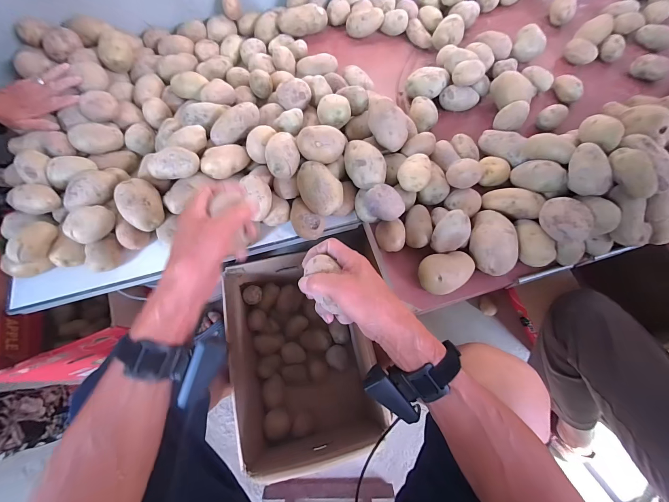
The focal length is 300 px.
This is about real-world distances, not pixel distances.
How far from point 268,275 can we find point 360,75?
0.501m

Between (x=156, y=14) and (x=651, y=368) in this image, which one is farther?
(x=156, y=14)

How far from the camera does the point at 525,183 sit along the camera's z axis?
0.505 m

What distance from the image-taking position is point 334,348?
2.668 feet

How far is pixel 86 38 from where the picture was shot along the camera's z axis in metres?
0.622

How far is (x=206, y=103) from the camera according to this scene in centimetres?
53.2

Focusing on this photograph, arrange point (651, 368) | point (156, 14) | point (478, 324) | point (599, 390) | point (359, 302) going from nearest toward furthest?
point (359, 302)
point (651, 368)
point (599, 390)
point (156, 14)
point (478, 324)

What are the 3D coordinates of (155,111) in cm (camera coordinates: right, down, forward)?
(-33.8, -26.3, 57.1)

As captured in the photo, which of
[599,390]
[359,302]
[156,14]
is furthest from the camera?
[156,14]

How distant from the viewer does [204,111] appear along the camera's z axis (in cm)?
52.5

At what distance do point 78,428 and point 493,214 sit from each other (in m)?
0.576

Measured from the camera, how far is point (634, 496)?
0.695 metres

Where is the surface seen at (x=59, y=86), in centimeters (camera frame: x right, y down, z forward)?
(-49.4, -29.5, 54.5)

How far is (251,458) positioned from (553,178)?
71.2cm

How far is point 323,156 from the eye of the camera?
493 millimetres

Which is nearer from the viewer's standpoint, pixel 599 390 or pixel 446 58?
pixel 599 390

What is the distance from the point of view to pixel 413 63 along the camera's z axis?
697mm

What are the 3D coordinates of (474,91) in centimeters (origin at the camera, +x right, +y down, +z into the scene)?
(28.6, -32.5, 61.6)

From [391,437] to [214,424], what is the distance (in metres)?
0.456

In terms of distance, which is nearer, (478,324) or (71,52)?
(71,52)

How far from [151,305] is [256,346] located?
1.771 feet

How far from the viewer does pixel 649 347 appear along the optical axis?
0.494 meters

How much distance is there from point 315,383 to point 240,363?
22.5 centimetres
